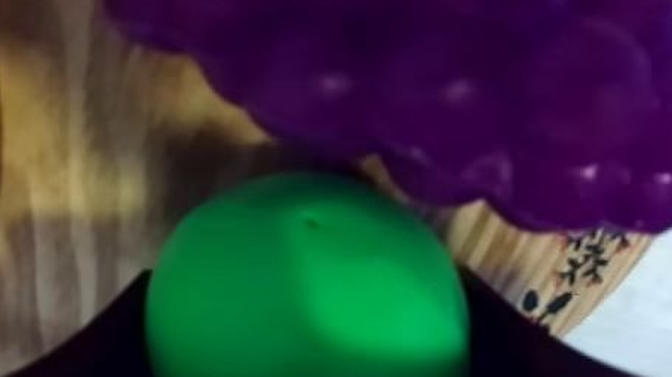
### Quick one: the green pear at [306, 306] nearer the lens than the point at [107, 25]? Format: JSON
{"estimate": true}

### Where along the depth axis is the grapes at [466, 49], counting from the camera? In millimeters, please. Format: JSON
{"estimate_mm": 76}

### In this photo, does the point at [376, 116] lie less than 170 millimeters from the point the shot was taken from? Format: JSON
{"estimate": true}

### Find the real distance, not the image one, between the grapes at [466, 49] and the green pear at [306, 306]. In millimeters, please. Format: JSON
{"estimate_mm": 47}

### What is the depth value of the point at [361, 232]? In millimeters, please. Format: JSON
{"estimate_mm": 101}

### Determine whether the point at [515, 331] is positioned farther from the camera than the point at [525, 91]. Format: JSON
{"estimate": true}

